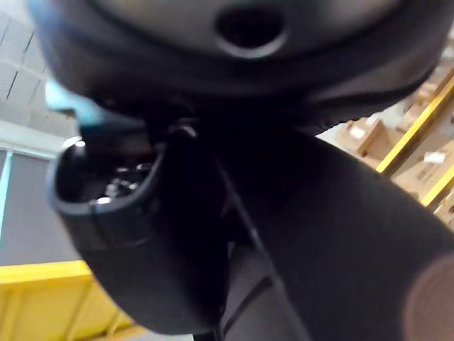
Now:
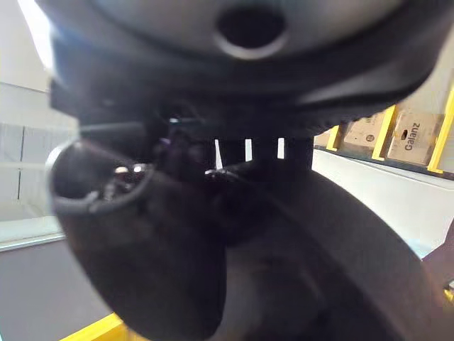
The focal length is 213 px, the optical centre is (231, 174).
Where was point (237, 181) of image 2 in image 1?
moved
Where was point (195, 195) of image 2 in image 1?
moved
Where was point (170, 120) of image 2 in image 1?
moved
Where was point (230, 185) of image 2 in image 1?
moved
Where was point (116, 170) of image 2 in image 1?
moved
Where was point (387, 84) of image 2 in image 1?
on the gripper
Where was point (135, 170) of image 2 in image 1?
moved
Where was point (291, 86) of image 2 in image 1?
on the gripper
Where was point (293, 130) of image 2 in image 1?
on the gripper
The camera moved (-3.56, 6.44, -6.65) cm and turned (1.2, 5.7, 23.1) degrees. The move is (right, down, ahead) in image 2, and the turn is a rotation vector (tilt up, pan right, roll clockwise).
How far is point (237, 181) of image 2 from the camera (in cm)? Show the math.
Same point in image 1: it moved, so can't triangulate
Depth by eye: about 7.3 cm
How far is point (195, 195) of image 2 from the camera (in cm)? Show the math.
Same point in image 1: it moved, so can't triangulate
Depth by eye: about 6.2 cm
